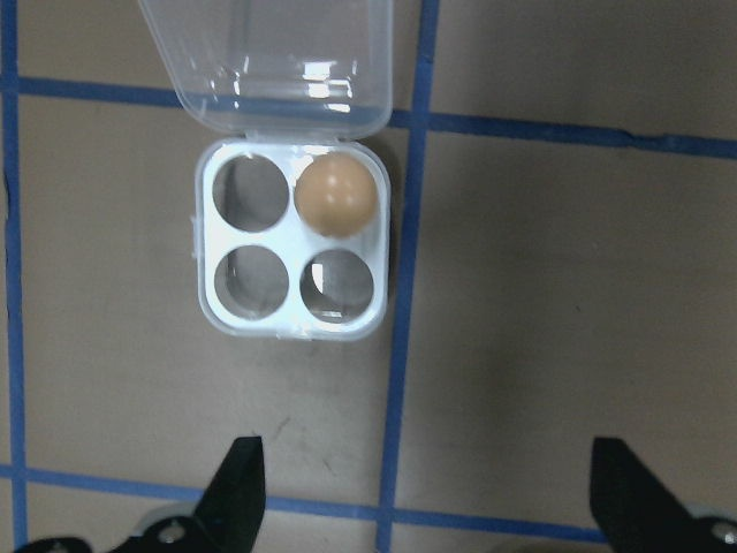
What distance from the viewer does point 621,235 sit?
0.999ft

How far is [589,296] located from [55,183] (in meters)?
0.32

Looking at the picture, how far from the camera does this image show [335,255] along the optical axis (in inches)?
11.92

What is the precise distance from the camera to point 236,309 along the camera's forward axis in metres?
0.30

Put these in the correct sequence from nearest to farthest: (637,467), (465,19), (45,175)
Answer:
1. (637,467)
2. (465,19)
3. (45,175)

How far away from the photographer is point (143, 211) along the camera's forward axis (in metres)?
0.31

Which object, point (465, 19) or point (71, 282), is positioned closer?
point (465, 19)

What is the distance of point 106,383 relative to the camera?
1.087 ft

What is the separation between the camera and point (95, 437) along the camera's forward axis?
33.7cm

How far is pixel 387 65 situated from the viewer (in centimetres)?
29.6

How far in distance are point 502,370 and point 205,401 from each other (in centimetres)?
18.3

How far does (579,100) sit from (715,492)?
0.25m

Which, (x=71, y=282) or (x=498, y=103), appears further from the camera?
(x=71, y=282)

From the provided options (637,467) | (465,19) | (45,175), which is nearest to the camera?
(637,467)

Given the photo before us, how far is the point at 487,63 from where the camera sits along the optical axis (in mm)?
294

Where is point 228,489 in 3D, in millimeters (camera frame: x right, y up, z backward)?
(-32, -46, -116)

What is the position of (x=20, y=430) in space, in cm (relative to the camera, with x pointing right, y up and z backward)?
(-22.6, -9.8, -33.9)

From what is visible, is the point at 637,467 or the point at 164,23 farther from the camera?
the point at 164,23

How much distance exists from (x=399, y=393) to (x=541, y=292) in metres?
0.10

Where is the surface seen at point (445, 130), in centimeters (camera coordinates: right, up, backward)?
(4.0, 8.2, -30.0)

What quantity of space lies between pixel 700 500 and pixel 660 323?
0.12m

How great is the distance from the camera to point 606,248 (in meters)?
0.31

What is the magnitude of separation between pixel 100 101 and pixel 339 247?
0.537 feet
